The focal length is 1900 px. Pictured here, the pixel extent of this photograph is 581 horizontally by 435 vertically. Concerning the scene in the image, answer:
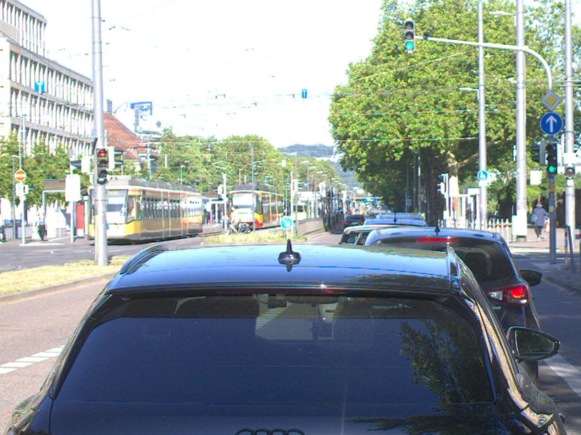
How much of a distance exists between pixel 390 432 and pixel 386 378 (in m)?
0.31

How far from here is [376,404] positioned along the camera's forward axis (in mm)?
5231

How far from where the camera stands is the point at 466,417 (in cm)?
512

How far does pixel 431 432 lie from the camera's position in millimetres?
5283

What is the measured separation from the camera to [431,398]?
531 centimetres

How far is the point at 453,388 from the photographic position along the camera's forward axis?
16.9ft

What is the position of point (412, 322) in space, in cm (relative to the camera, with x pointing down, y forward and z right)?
(31, 563, 36)

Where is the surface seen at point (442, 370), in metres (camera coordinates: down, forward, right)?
(0.44, 5.49, 0.44)

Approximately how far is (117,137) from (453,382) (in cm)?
4573

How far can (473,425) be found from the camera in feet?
17.3

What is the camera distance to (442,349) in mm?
5457

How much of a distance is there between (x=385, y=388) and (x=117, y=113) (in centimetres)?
4567

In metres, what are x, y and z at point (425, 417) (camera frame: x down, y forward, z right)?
(0.54, 5.18, 0.37)

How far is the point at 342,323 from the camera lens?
18.6 feet

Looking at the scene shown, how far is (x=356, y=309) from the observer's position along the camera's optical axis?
5.59m
